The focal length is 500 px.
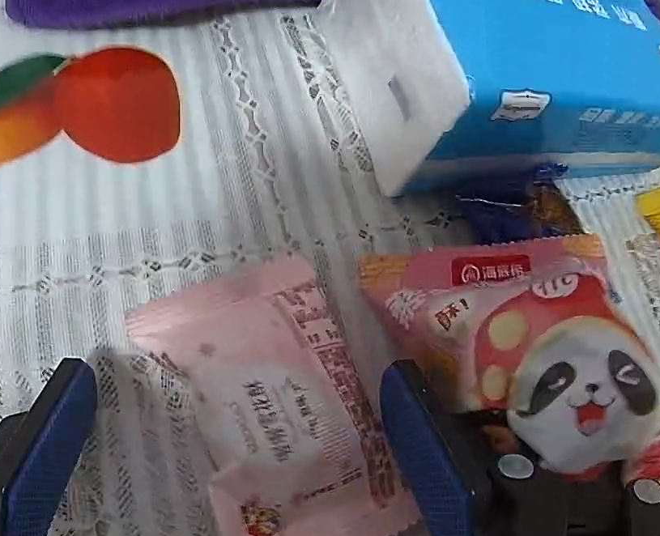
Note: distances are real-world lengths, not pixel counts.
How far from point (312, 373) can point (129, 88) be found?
0.356 ft

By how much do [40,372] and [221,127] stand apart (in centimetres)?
9.2

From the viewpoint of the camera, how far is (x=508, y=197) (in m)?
0.162

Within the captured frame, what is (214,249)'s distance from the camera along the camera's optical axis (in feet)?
0.443

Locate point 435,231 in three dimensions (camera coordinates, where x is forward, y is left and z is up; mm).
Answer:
(159, -34, 11)

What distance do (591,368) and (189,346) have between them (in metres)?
0.090

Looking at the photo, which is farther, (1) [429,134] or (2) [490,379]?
(1) [429,134]

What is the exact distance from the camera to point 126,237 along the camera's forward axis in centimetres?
12.9

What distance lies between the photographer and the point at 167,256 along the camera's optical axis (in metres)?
0.130

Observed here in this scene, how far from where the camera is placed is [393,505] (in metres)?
0.106

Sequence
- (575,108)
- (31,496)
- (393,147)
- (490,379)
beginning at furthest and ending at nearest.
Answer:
1. (393,147)
2. (575,108)
3. (490,379)
4. (31,496)

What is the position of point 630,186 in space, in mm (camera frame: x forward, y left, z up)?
(204, -145, 35)

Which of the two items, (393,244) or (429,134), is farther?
(393,244)

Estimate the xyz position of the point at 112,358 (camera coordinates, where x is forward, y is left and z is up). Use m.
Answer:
(0.116, 0.054, -0.024)

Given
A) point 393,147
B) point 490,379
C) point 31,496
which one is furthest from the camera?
point 393,147

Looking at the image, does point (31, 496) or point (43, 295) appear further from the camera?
point (43, 295)

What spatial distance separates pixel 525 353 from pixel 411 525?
0.047 meters

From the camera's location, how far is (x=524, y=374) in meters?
0.094

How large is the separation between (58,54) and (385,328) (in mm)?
143

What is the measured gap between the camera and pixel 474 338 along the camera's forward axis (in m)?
0.104

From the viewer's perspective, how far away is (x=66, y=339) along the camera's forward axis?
114 millimetres

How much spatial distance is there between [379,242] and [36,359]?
0.338 ft

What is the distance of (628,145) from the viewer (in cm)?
16.4
